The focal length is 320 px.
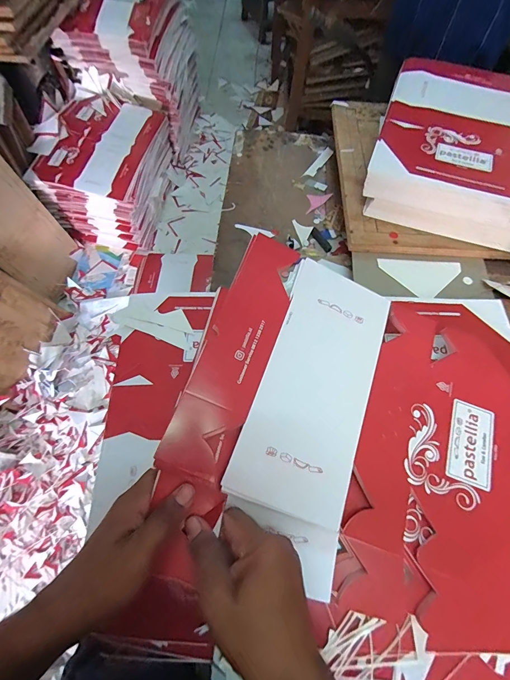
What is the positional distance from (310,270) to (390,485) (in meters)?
0.25

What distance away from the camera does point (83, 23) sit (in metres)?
1.29

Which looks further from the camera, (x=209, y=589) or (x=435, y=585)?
(x=435, y=585)

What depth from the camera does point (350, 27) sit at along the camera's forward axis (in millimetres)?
1293

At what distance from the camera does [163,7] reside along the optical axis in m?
1.33

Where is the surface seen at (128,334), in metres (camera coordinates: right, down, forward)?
(-0.178, -0.007, 0.447)

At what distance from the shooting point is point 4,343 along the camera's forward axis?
107.0cm

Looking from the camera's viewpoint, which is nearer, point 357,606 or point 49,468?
point 357,606

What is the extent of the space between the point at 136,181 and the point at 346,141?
914 millimetres

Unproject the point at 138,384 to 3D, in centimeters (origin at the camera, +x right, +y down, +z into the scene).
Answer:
(-15.2, 5.8, 41.8)

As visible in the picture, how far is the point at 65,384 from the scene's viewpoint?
3.900ft

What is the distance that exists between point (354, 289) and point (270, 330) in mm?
130

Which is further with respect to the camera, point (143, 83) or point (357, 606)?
point (143, 83)

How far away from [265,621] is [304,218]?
0.60 meters

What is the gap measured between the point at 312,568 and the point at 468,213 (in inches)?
20.95

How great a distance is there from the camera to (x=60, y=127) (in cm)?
128.4

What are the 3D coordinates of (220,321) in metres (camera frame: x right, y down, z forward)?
(-0.036, -0.020, 0.335)

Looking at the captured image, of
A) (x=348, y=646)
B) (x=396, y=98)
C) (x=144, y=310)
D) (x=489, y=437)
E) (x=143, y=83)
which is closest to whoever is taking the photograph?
(x=348, y=646)

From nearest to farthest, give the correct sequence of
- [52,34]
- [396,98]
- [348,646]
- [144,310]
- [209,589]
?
[209,589]
[348,646]
[144,310]
[396,98]
[52,34]

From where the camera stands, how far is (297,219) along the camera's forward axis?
62.3 cm

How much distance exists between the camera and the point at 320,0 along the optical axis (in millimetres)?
1255

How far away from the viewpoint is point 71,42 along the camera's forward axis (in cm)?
127.1

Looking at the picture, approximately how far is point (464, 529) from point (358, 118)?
0.73 meters
